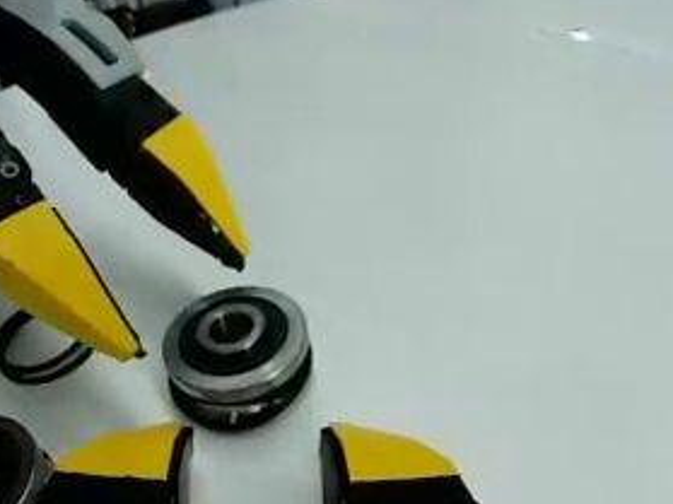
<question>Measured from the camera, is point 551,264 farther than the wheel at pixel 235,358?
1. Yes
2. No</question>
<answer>1</answer>
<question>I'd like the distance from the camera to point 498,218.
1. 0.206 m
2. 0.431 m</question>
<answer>1</answer>
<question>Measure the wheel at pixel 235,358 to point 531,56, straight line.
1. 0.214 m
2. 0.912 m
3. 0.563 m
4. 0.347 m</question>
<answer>4</answer>
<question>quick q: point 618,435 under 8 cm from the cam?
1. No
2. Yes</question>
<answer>1</answer>
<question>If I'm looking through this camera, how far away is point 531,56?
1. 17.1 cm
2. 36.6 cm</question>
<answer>2</answer>
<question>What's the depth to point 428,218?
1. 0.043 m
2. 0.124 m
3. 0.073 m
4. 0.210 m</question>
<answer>4</answer>
